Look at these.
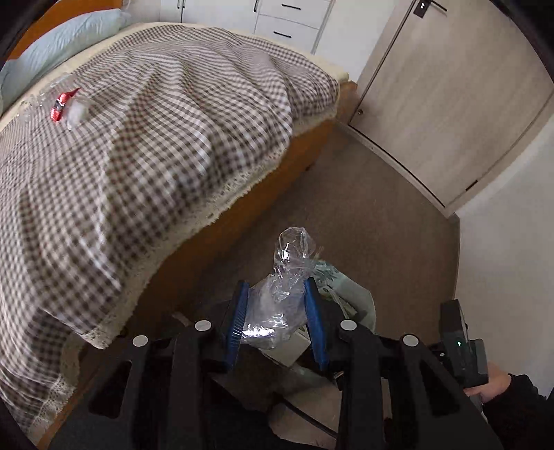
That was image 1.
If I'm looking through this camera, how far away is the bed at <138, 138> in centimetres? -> 20.7 centimeters.
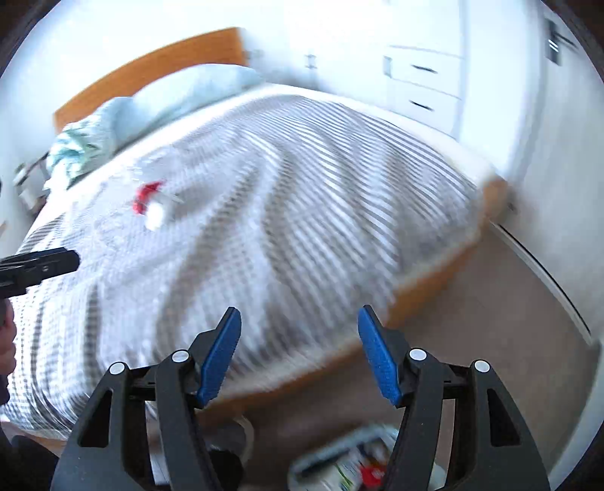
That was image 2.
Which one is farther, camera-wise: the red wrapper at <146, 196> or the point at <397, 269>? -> The red wrapper at <146, 196>.
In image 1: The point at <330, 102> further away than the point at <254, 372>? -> No.
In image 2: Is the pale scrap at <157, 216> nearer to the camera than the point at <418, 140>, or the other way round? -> The pale scrap at <157, 216>.
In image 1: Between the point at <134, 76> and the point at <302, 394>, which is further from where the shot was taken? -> The point at <302, 394>.
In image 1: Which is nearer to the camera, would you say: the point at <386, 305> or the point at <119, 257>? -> The point at <119, 257>.
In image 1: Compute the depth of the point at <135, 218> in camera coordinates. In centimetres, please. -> 18.2 centimeters.
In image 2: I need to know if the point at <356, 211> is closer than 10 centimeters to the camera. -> No.
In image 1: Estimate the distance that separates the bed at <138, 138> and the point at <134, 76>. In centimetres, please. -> 26.9 centimeters.
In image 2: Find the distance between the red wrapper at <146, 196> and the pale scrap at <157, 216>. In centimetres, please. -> 4.7 centimeters.
